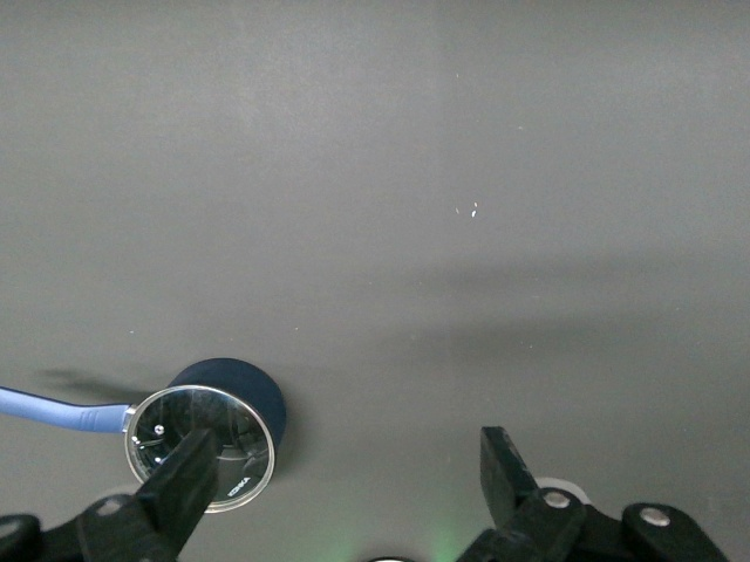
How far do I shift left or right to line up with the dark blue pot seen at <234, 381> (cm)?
left: 16.2
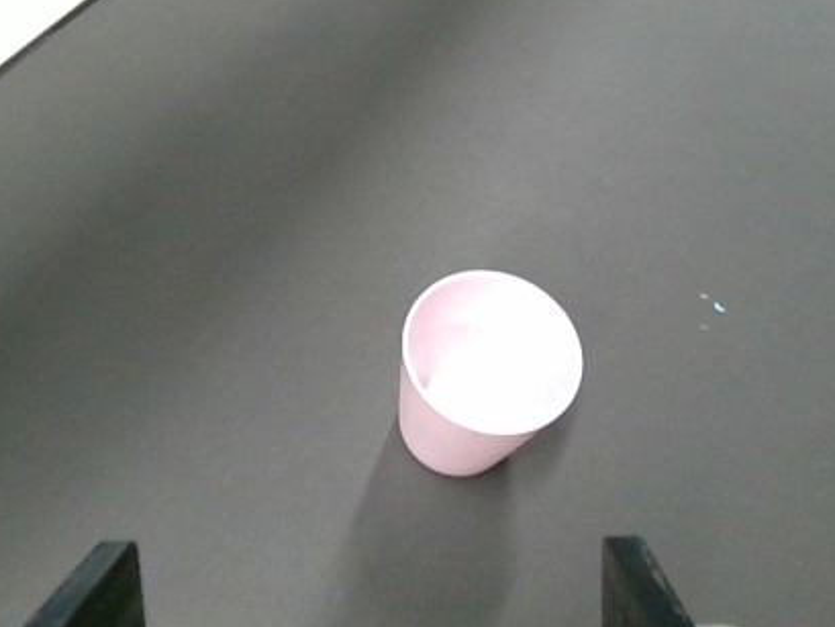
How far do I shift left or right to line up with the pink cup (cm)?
right: 4.1
